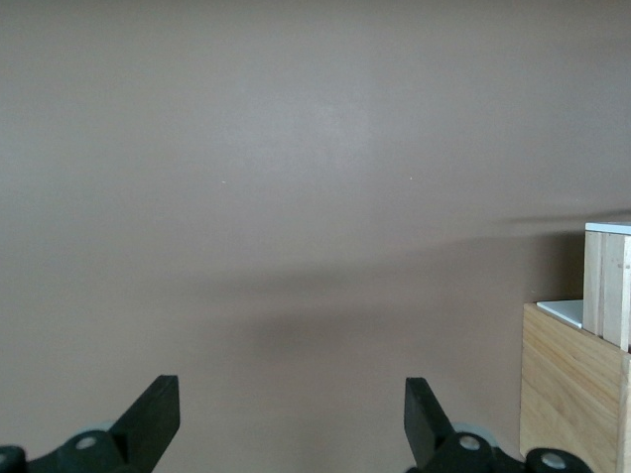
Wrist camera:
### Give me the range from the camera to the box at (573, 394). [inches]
19in

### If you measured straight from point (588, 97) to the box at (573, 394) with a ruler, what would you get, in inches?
17in

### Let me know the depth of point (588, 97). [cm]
56cm

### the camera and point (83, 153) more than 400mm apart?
Yes

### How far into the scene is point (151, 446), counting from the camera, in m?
0.13m

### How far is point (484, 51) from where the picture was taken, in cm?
55cm

